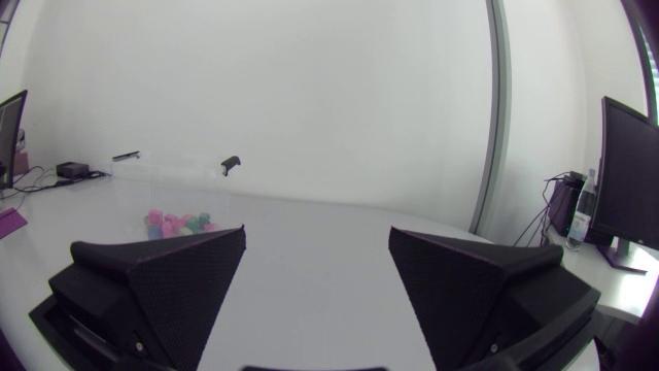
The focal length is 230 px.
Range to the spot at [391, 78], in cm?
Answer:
roughly 73.6 cm
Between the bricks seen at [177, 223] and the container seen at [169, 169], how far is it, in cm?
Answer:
roughly 11.5 cm
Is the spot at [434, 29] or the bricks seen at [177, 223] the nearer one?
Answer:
the bricks seen at [177, 223]
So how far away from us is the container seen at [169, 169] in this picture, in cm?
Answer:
roughly 34.5 cm
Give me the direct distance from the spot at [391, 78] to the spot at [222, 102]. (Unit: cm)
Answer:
roughly 58.9 cm
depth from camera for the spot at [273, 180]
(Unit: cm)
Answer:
roughly 80.2 cm
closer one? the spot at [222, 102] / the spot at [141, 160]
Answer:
the spot at [141, 160]
